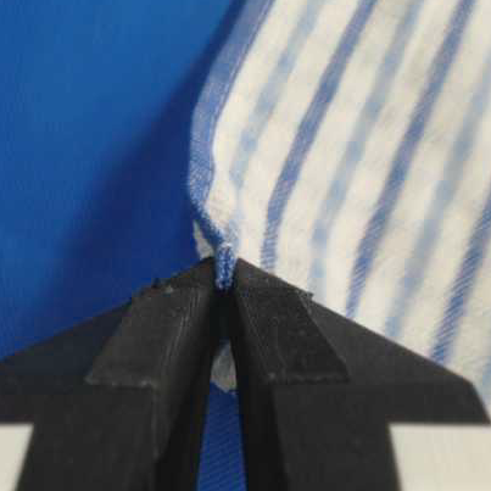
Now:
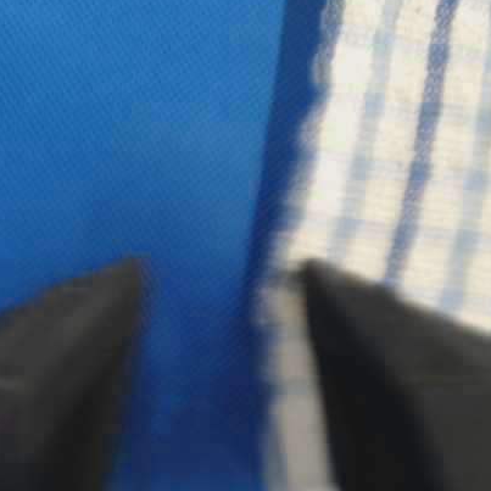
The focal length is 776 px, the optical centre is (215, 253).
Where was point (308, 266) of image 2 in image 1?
moved
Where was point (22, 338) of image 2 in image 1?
on the gripper
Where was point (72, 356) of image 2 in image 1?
on the gripper
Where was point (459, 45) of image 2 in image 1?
out of view
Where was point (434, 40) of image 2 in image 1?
out of view
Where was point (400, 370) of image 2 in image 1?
on the gripper
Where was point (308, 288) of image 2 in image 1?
moved
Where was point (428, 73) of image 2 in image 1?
out of view
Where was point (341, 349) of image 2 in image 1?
on the gripper
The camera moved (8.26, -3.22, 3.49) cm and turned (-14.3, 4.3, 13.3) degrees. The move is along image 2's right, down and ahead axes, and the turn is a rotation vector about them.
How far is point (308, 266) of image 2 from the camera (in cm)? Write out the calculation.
In image 1: it moved, so can't triangulate
Estimated depth ~ 15.9 cm
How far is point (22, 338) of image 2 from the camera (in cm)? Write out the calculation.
In image 1: it moves with the camera, so can't triangulate
Estimated depth ~ 11.2 cm
